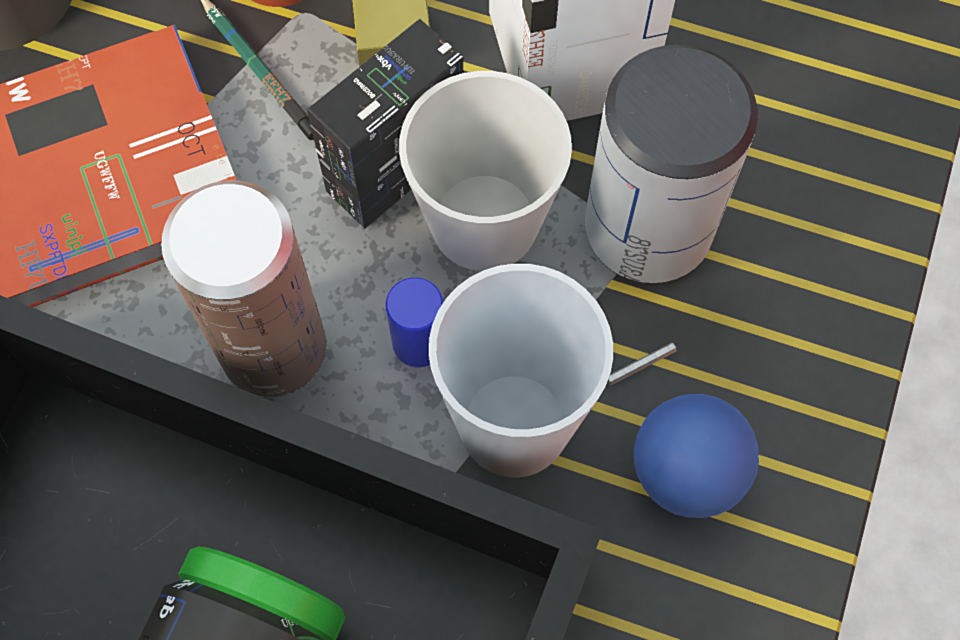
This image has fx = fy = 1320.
I want to know how far the can at (x=667, y=161) is from the ball at (x=696, y=455). Answer in a sentence. Taking depth into account, the can at (x=667, y=161) and the ball at (x=696, y=455) are 129 millimeters apart.
From where the camera stands, is the ball at (x=696, y=455) or the spot at pixel (x=593, y=106) closer? Answer in a sentence. Checking the ball at (x=696, y=455) against the spot at pixel (x=593, y=106), the one with less depth is the ball at (x=696, y=455).
Looking at this photo, what's the depth of the cylinder at (x=412, y=319)? Answer in a sentence. The cylinder at (x=412, y=319) appears at a camera distance of 602 millimeters.
Along the viewing direction, how far away is the can at (x=667, y=161)? Answer in a sentence. The can at (x=667, y=161) appears at a camera distance of 554 millimeters.
The spot at pixel (x=209, y=408) vs the spot at pixel (x=868, y=118), which is nearer the lens? Answer in a sentence. Looking at the spot at pixel (x=209, y=408) and the spot at pixel (x=868, y=118), what sits nearer the lens is the spot at pixel (x=209, y=408).
